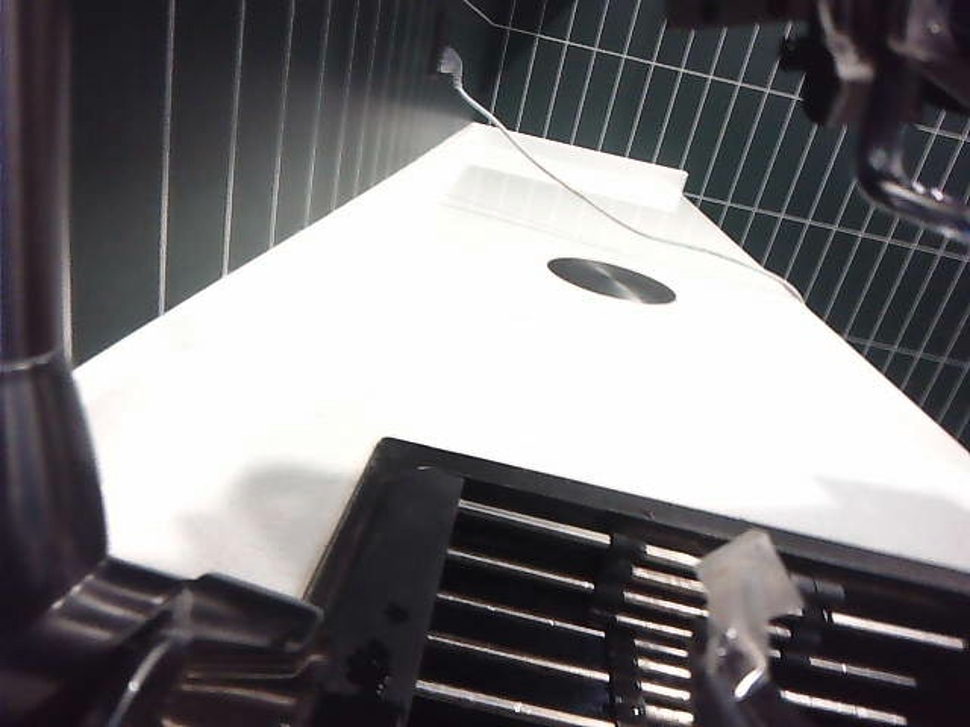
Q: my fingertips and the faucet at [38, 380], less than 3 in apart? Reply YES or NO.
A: NO
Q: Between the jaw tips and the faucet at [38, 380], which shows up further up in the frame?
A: the faucet at [38, 380]
